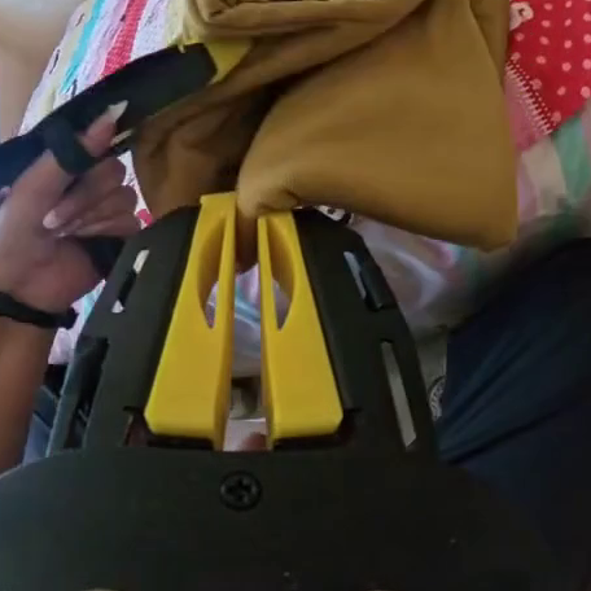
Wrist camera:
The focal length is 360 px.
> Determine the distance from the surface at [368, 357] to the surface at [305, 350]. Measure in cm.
1.3 centimeters
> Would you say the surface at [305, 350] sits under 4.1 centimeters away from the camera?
no
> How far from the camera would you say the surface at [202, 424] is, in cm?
6.5 centimeters
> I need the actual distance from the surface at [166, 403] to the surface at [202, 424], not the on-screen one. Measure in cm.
0.8 centimeters
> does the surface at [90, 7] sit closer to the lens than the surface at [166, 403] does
no
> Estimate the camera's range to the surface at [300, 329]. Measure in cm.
8.0 centimeters
